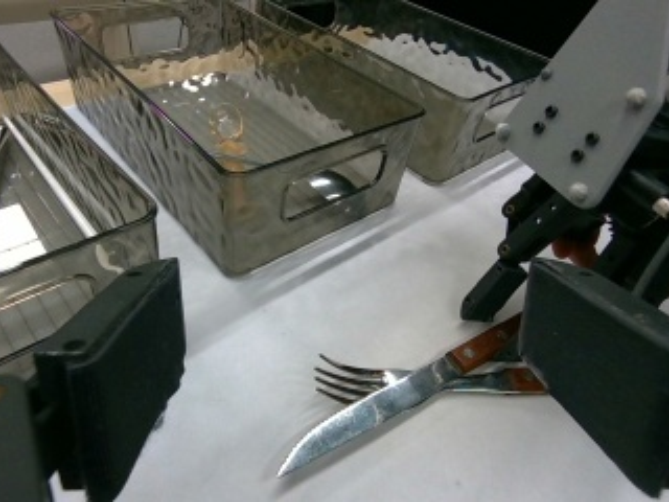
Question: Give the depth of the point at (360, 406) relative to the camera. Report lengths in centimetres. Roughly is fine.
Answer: 22cm

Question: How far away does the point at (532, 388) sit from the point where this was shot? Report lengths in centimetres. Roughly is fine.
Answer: 24cm

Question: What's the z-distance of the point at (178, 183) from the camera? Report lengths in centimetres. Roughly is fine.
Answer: 27cm

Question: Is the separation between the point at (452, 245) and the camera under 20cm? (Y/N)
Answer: N

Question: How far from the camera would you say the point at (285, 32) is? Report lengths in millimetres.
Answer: 375mm

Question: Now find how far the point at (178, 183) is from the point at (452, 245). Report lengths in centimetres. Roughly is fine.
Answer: 19cm

